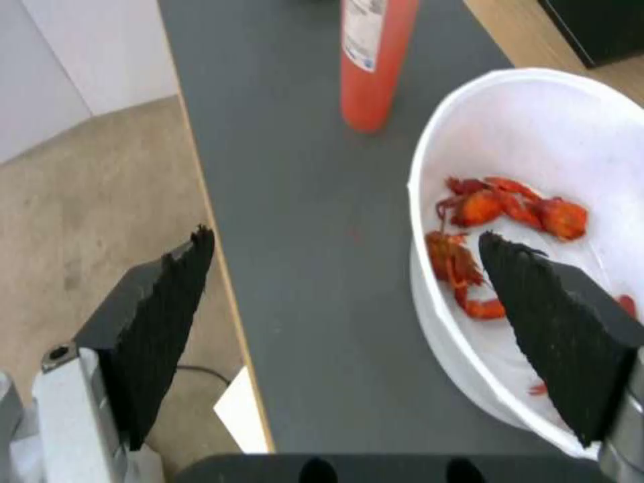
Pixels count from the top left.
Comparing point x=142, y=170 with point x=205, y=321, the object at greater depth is point x=142, y=170.
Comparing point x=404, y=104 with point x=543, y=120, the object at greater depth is point x=404, y=104.
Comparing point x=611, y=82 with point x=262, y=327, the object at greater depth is point x=611, y=82.
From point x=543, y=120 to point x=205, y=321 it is 37.8 inches.
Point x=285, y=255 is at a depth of 12.7 inches.
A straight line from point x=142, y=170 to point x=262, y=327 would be 46.9 inches long.
